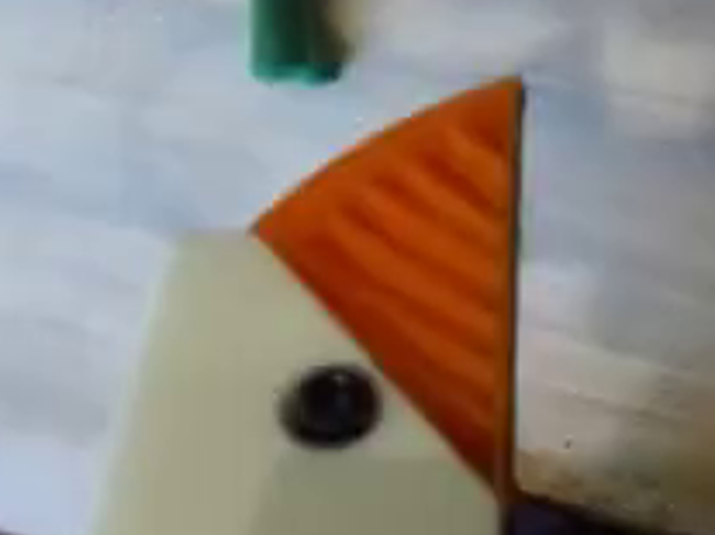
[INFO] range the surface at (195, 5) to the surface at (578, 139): 145 mm.
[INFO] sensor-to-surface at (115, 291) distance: 468 mm.
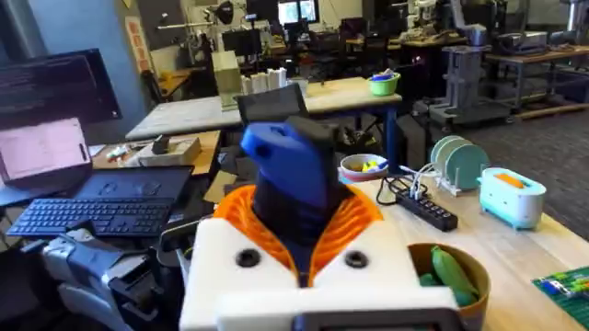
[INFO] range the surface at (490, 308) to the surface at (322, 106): 1458 mm.
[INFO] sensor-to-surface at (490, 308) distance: 502 mm.
